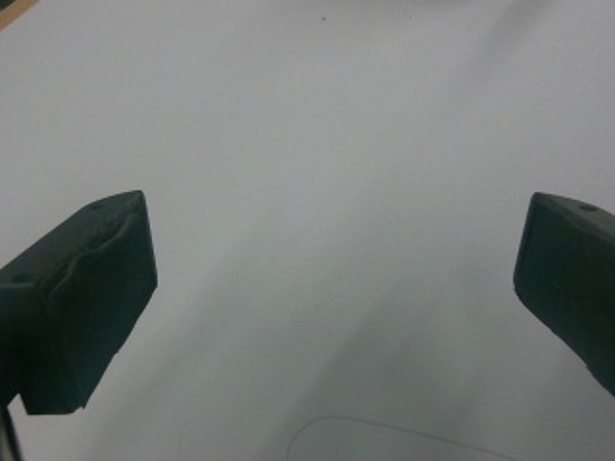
which nearer the spot at (227, 64) vs the spot at (135, 212) = the spot at (135, 212)
d(the spot at (200, 79), the spot at (43, 45)) = 160 mm
distance from camera to the spot at (377, 66) = 200 mm
